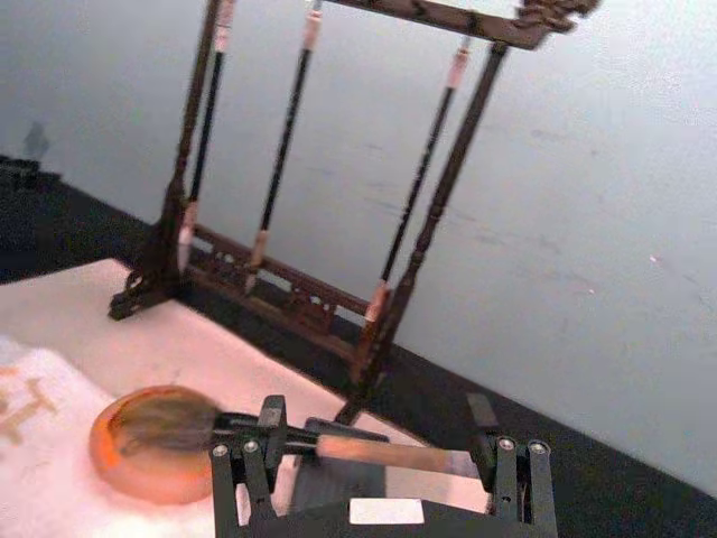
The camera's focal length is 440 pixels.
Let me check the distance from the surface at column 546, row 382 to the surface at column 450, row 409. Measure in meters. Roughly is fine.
Roughly 0.13 meters in a straight line.
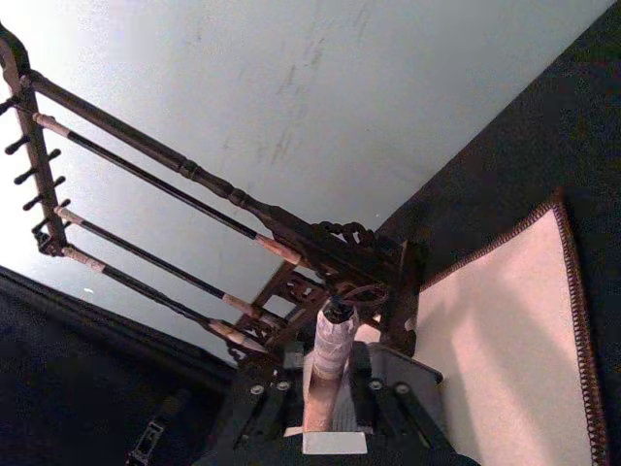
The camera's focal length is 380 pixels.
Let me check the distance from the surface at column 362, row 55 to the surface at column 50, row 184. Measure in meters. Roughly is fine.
Roughly 0.32 meters in a straight line.
